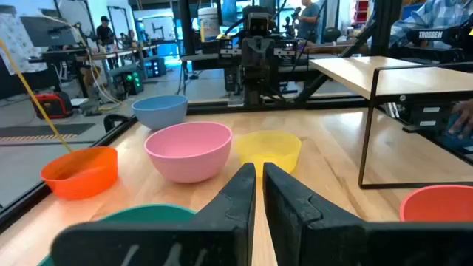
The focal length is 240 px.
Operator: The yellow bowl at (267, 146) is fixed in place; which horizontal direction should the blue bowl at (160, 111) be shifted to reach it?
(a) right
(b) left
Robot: a
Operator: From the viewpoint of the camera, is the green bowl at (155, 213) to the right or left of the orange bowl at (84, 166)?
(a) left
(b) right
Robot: b
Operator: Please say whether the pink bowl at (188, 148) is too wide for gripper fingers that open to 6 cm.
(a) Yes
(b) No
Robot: a
